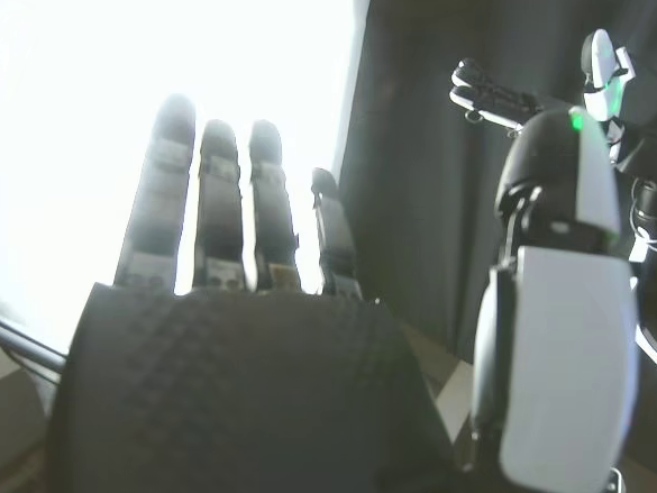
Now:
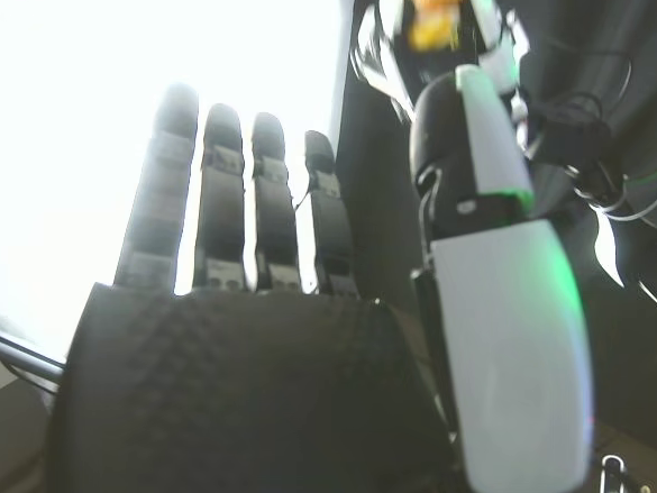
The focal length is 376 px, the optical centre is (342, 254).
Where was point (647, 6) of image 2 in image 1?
[654, 28]
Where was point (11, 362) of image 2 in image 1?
[11, 347]
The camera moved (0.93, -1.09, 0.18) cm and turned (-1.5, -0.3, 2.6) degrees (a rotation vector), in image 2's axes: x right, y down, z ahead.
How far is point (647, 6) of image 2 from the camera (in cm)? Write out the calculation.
In image 1: (654, 28)
Lens distortion: too large to triangulate
Depth ≈ 66.4 cm
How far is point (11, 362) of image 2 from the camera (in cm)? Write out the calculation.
In image 1: (11, 347)
Lens distortion: too large to triangulate
Depth ≈ 39.8 cm
